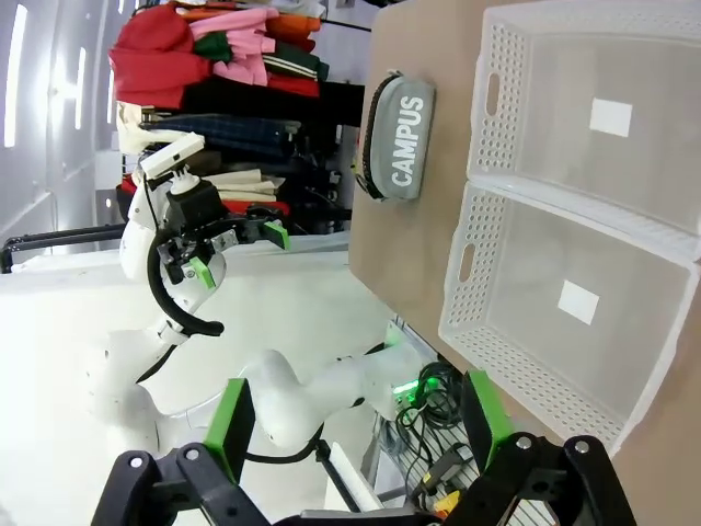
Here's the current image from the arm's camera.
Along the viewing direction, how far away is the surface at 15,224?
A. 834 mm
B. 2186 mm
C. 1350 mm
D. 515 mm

B. 2186 mm

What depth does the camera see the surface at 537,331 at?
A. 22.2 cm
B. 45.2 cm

B. 45.2 cm

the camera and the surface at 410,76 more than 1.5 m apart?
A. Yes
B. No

B. No

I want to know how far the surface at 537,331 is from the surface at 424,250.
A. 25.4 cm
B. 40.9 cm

A. 25.4 cm

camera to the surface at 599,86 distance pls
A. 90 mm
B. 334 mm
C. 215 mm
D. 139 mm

B. 334 mm

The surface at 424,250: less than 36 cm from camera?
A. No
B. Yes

A. No

